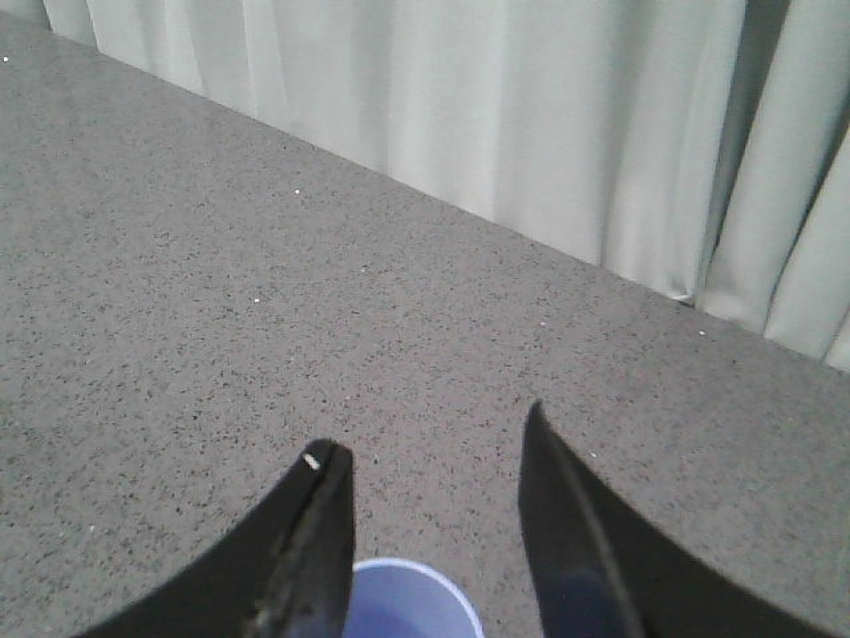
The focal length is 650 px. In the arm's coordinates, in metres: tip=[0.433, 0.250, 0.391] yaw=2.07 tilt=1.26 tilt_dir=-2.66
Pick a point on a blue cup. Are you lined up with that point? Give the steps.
Blue cup: pixel (403, 598)
Where the gripper would land, going straight down: below the picture
Offset right in the picture ≈ -0.003 m
Offset up in the picture ≈ 0.071 m
Picture right, in the arm's axes = (cos(yaw), sin(yaw)) = (cos(2.07), sin(2.07)) = (-0.479, 0.878)
Picture up, in the arm's axes = (-sin(yaw), cos(yaw)) = (-0.878, -0.479)
Move = offset right · picture right + offset up · picture up = -0.003 · (-0.479, 0.878) + 0.071 · (-0.878, -0.479) = (-0.061, -0.037) m
New position = tip + move = (0.433, 0.250) + (-0.061, -0.037) = (0.372, 0.213) m
Distance to move = √((-0.061)² + (-0.037)²) = 0.071 m
Lined up (within 0.02 m)? 0.071 ≥ 0.02, so no
